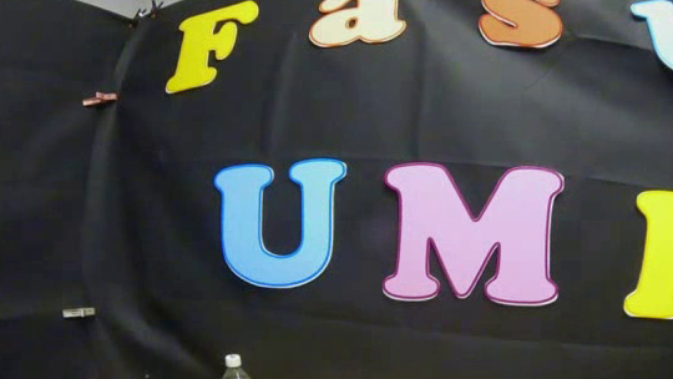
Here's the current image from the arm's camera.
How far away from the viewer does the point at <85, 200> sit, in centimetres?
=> 114.8 centimetres
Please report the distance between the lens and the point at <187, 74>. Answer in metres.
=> 1.147 metres
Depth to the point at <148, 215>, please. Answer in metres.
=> 1.095 metres
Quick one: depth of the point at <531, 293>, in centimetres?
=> 69.7 centimetres
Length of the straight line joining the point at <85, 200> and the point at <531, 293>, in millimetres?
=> 1292 millimetres
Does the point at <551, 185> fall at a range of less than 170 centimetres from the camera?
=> yes
